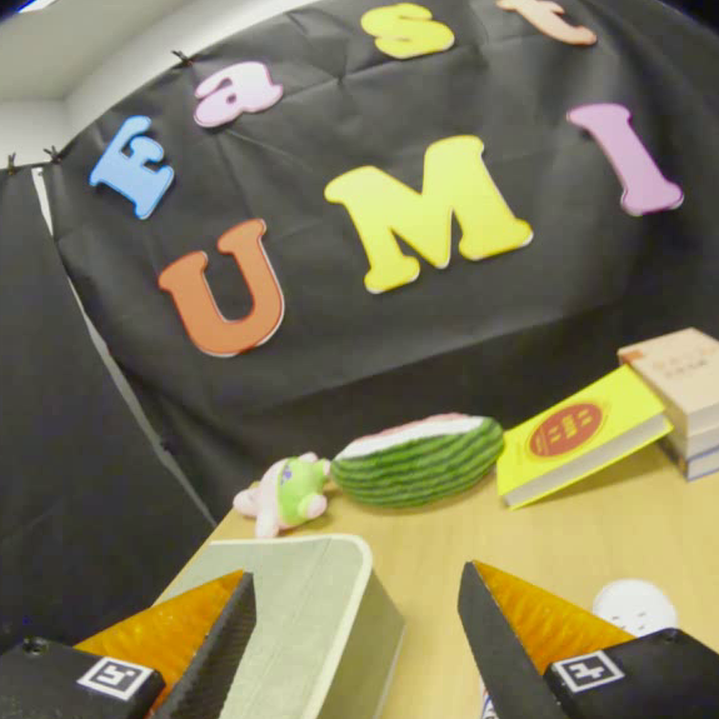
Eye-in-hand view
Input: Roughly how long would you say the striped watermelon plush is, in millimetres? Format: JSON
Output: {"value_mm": 282}
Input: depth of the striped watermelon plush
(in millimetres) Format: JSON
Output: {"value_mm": 585}
